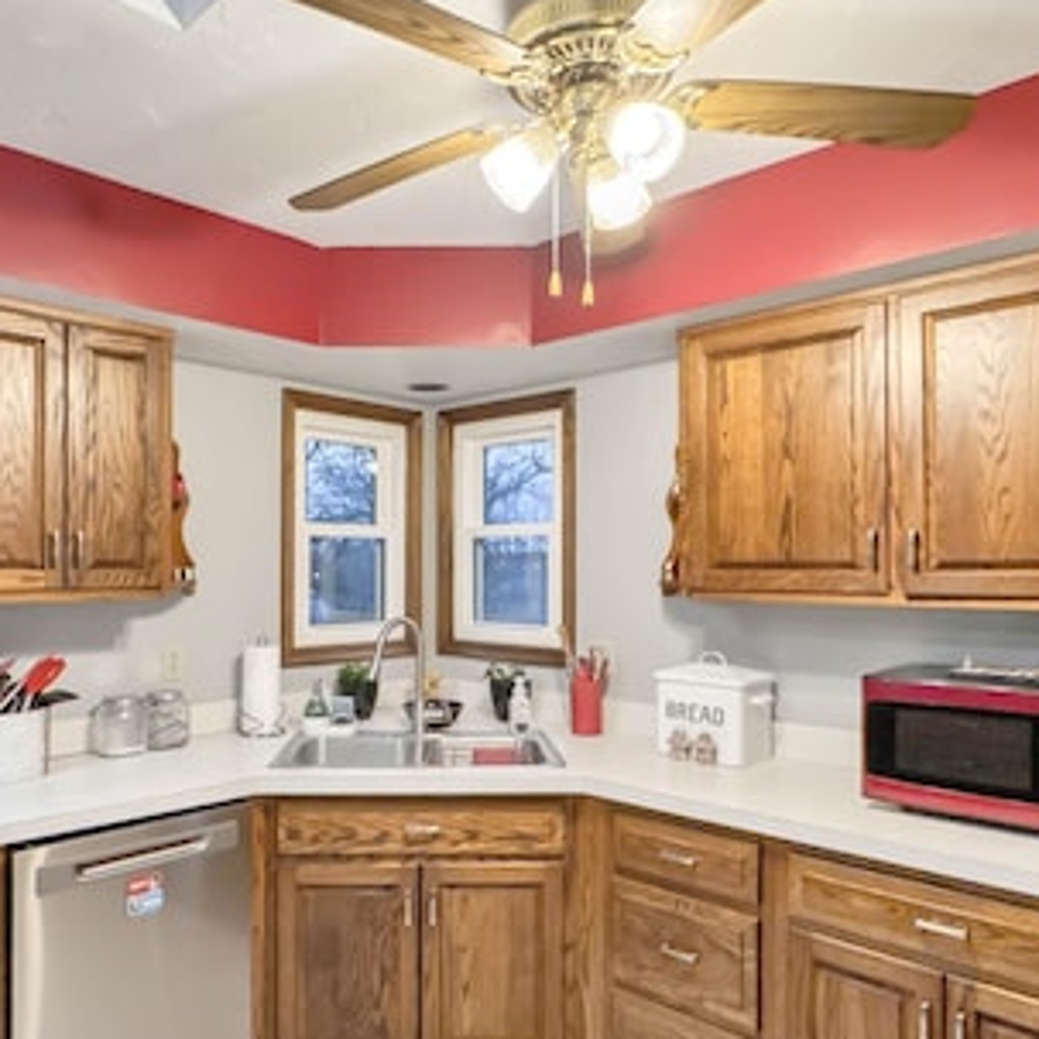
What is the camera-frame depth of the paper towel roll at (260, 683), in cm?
297.5
